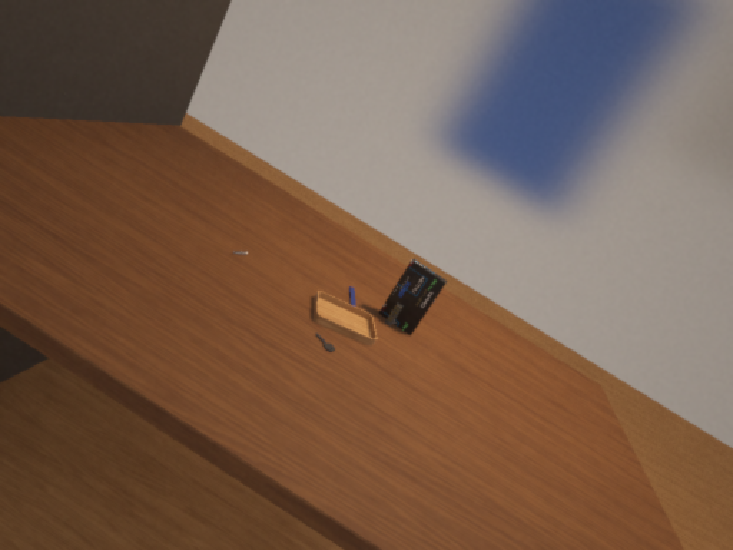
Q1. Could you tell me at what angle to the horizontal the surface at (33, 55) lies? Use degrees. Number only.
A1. 90

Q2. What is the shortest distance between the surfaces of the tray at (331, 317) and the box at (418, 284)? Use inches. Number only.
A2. 2.7

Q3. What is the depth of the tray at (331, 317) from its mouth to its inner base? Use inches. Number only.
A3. 0.5

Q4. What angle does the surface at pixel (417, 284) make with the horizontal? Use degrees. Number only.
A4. 90

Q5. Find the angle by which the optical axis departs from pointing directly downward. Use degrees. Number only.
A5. 71

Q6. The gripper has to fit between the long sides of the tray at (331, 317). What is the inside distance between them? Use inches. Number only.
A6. 4.1

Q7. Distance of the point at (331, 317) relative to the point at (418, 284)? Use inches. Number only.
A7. 8.7

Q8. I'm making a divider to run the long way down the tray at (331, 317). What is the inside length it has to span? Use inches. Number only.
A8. 5.0

